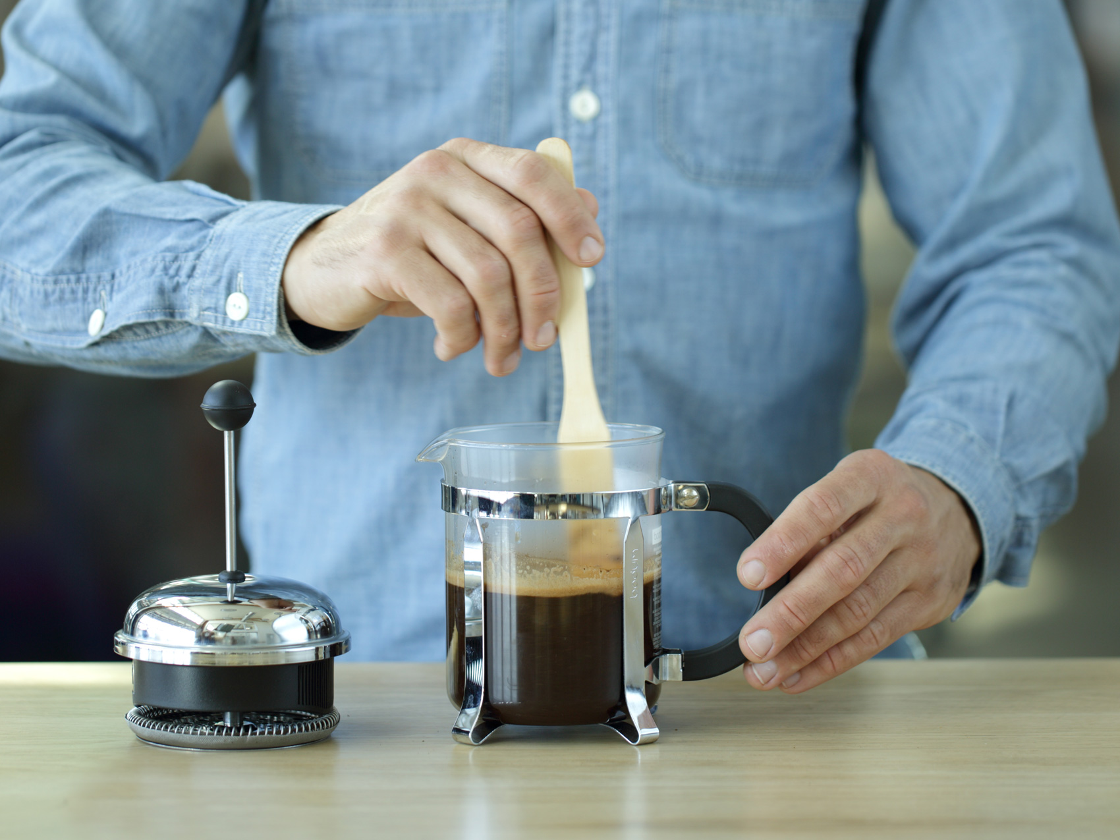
Q1. Please estimate the real-world length of the french press lid, taking its longest visible dimension.
A1. 10 cm

